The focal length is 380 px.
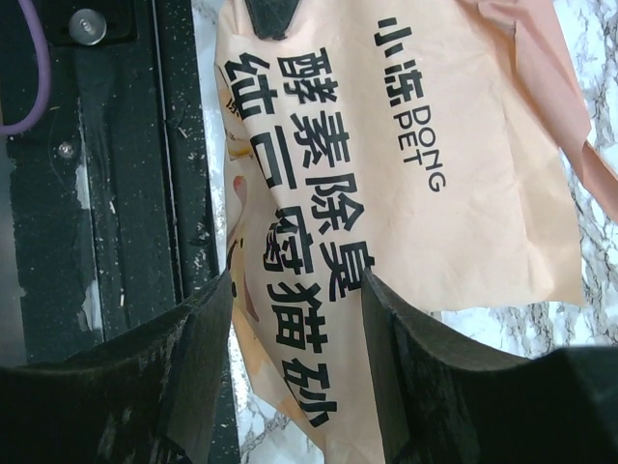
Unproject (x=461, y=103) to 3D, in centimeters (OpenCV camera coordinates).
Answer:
(5.9, -5.1, 14.9)

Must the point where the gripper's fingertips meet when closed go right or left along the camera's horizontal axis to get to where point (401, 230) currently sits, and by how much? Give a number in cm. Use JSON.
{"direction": "right", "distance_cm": 4.1}

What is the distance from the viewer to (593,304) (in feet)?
1.015

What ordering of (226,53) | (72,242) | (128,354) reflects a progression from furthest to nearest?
(72,242), (226,53), (128,354)

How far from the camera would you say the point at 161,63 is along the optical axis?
1.028 ft

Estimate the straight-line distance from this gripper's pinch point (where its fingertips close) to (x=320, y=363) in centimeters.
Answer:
3.4

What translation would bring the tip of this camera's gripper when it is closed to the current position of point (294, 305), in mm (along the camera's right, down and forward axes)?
(-1, 9, 1)

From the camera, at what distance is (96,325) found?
30.0 centimetres

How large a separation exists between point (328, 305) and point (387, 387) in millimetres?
50

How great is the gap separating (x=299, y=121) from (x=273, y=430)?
0.837 ft

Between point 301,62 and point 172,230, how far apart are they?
21.0cm

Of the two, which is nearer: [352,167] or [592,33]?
[352,167]

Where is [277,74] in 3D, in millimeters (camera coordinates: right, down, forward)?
(-13, -62, 147)

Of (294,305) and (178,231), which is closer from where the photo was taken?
(294,305)

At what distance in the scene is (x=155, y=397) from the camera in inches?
3.00

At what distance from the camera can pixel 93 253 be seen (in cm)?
30.2

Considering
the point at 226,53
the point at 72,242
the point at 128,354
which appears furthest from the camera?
the point at 72,242

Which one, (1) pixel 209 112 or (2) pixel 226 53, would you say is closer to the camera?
(2) pixel 226 53

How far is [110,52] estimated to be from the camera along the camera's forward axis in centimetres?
31.0

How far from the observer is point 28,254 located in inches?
11.85

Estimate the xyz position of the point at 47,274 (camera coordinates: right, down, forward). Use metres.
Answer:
(-0.212, 0.032, 0.301)

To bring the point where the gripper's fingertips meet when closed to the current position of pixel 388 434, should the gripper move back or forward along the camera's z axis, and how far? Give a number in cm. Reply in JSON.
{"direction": "back", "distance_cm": 4.9}

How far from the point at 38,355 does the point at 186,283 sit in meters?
0.127

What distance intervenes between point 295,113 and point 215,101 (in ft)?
0.626

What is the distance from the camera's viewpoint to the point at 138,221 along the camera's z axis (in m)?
0.307

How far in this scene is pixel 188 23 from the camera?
1.030 ft
